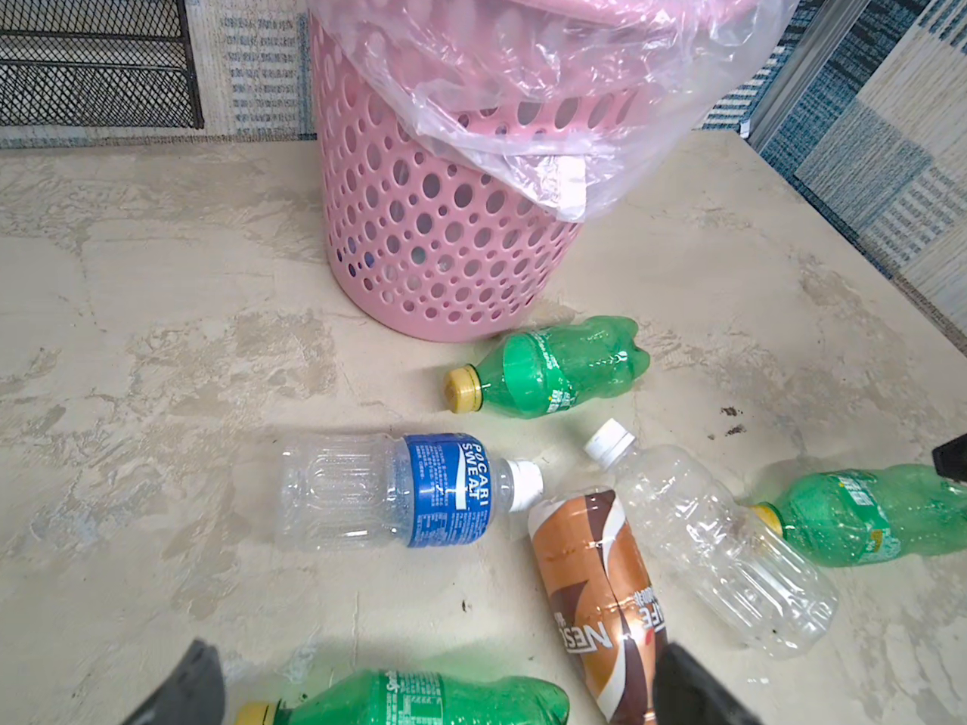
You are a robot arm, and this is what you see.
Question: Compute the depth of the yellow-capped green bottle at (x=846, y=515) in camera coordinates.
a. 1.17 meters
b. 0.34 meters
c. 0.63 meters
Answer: b

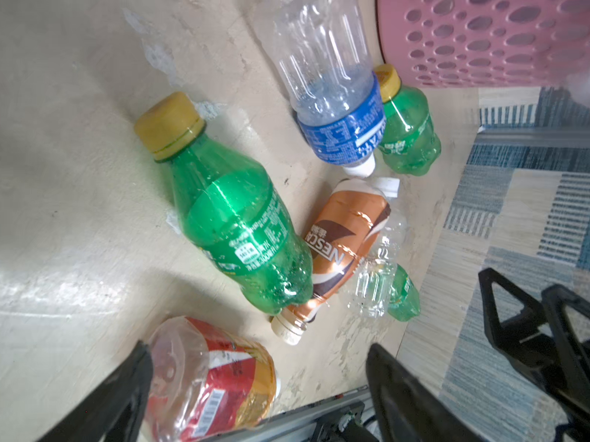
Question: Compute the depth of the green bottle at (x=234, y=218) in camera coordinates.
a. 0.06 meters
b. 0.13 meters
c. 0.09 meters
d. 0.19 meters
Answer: b

